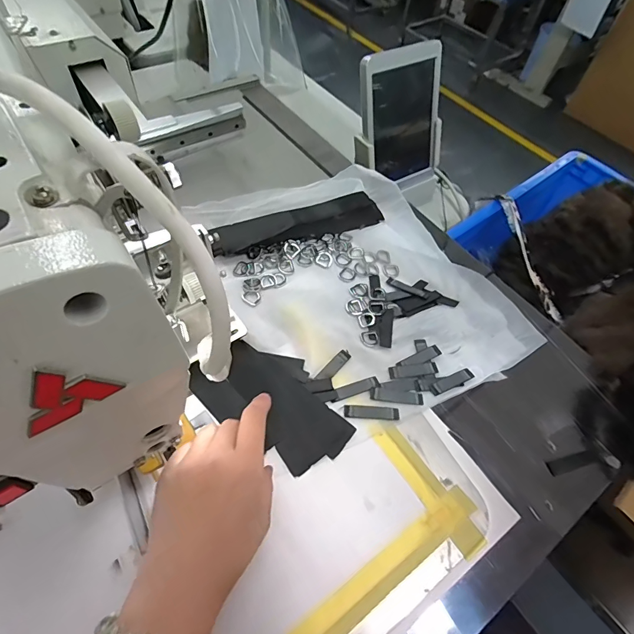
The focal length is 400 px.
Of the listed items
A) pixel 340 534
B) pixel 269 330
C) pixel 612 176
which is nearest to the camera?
pixel 340 534

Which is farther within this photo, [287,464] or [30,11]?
[30,11]

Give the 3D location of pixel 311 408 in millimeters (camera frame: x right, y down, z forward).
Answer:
(-5, 85, 373)

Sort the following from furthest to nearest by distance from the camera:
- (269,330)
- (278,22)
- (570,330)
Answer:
1. (278,22)
2. (570,330)
3. (269,330)

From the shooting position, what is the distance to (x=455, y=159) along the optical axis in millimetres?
1950

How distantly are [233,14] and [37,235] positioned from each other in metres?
0.86

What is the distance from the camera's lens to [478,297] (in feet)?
1.42

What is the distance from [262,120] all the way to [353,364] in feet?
1.49

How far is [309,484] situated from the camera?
34.0cm

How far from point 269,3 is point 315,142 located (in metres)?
0.43

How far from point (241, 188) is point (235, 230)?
0.14 m

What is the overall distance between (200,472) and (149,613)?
73mm

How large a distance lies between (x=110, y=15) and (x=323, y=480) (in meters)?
1.06

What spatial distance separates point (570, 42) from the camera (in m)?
2.03

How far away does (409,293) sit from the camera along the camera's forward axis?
452 mm

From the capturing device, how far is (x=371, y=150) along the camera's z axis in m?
0.61

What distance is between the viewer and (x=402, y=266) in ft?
1.58

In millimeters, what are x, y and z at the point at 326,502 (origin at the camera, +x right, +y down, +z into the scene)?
(8, 155, 335)

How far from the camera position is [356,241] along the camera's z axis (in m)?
0.50

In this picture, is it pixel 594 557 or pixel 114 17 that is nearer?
pixel 594 557

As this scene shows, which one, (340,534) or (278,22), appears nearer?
(340,534)

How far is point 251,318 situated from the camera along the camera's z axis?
0.42 m

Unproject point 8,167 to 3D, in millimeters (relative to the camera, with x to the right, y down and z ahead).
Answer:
(-114, -55, 147)
